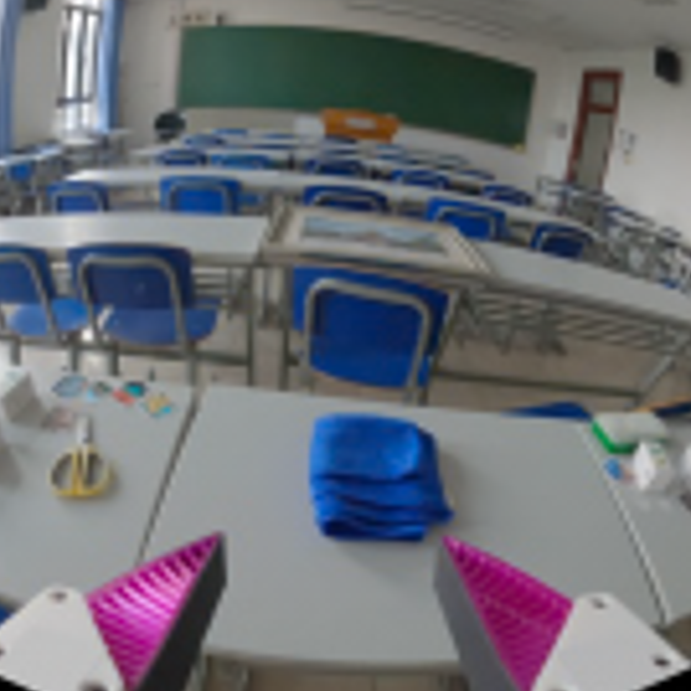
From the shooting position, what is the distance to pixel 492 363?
241.4 cm

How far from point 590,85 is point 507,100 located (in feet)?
4.588

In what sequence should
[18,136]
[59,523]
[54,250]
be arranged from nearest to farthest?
1. [59,523]
2. [54,250]
3. [18,136]

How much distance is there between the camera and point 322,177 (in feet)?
7.671

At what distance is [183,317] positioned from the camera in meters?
1.218

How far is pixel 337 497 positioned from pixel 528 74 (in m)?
7.399

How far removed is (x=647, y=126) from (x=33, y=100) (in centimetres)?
735.0

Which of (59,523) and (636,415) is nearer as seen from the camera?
(59,523)

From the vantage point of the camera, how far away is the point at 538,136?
6187 mm

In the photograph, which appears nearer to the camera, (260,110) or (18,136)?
(18,136)

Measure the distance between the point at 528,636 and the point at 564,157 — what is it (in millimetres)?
7451

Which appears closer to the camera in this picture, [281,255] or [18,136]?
[281,255]

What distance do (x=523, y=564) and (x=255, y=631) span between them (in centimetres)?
30.0

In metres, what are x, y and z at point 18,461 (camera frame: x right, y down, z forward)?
(-0.427, 0.145, 0.458)

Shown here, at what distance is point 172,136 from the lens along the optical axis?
536.3 centimetres

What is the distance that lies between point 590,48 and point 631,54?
3.277 feet

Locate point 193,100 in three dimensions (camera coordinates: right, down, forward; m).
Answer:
(-2.287, -3.782, 5.888)

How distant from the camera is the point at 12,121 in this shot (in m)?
3.350

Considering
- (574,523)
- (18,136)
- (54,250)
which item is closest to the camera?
(574,523)

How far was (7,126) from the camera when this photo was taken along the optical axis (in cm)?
329.6

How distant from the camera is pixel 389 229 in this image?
1461 millimetres

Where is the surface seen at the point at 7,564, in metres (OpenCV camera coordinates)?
(-0.361, 0.228, 0.332)

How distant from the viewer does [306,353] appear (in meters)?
1.210
